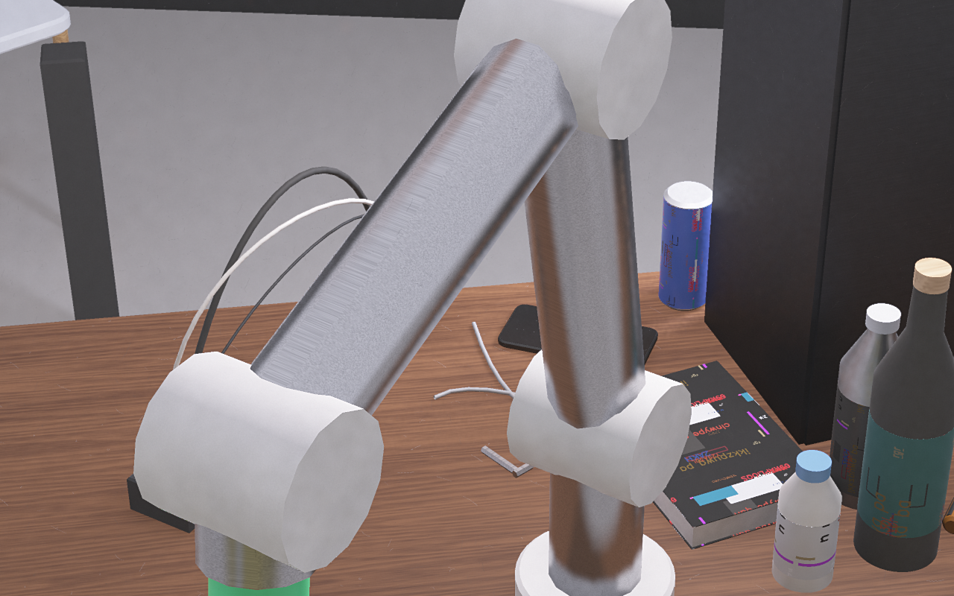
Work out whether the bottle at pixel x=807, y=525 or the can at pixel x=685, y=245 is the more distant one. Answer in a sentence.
Between the bottle at pixel x=807, y=525 and the can at pixel x=685, y=245, the one lying at greater depth is the can.
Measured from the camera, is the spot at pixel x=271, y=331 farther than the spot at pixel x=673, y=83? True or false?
false
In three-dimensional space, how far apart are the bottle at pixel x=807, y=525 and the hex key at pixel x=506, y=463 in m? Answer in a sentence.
Measured point to point, the bottle at pixel x=807, y=525 and the hex key at pixel x=506, y=463 are 0.32 m apart.
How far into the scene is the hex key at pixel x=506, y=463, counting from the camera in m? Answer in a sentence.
The depth of the hex key at pixel x=506, y=463 is 1.98 m.
